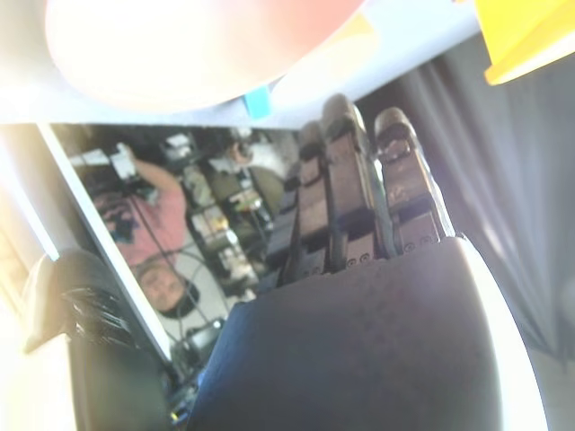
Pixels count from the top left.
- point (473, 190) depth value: 77.9 centimetres.
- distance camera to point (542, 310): 76.5 centimetres.
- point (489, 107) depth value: 73.1 centimetres.
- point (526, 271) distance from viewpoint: 76.4 centimetres.
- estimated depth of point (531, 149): 70.0 centimetres.
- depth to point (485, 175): 76.1 centimetres.
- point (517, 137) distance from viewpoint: 71.1 centimetres.
